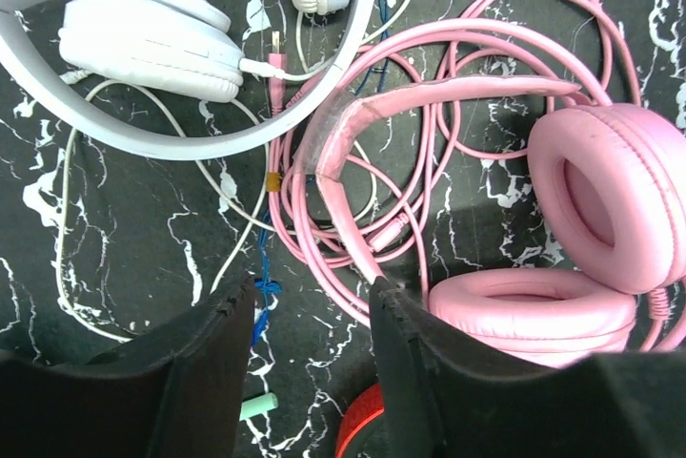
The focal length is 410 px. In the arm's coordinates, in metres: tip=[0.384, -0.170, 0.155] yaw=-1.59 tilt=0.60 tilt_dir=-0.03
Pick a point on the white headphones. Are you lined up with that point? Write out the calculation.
White headphones: pixel (173, 52)
Spot straight below the gripper: (310, 218)
Offset right in the image ~ -0.062 m
Offset up in the image ~ 0.085 m
Image right, in the arm's axes = (cos(yaw), sin(yaw)) = (cos(-1.59), sin(-1.59)) = (-0.019, -1.000)
Image up, in the arm's axes = (-sin(yaw), cos(yaw)) = (1.000, -0.019)
Move = offset right * image right + offset up * image up = -0.062 * (-0.019, -1.000) + 0.085 * (1.000, -0.019) = (0.086, 0.060) m
New position = tip + move = (0.384, -0.170) + (0.086, 0.060) = (0.470, -0.110) m
Distance to move = sqrt(0.086**2 + 0.060**2) = 0.105 m
Lined up (within 0.02 m)? 0.105 >= 0.02, so no
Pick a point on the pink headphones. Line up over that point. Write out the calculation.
Pink headphones: pixel (628, 200)
Spot straight below the gripper: (310, 218)
Offset right in the image ~ 0.142 m
Offset up in the image ~ 0.024 m
Image right, in the arm's axes = (cos(yaw), sin(yaw)) = (cos(-1.59), sin(-1.59)) = (-0.019, -1.000)
Image up, in the arm's axes = (-sin(yaw), cos(yaw)) = (1.000, -0.019)
Move = offset right * image right + offset up * image up = 0.142 * (-0.019, -1.000) + 0.024 * (1.000, -0.019) = (0.021, -0.142) m
New position = tip + move = (0.384, -0.170) + (0.021, -0.142) = (0.405, -0.312) m
Distance to move = sqrt(0.021**2 + (-0.142)**2) = 0.144 m
Lined up before moving (within 0.02 m)? 0.144 >= 0.02, so no
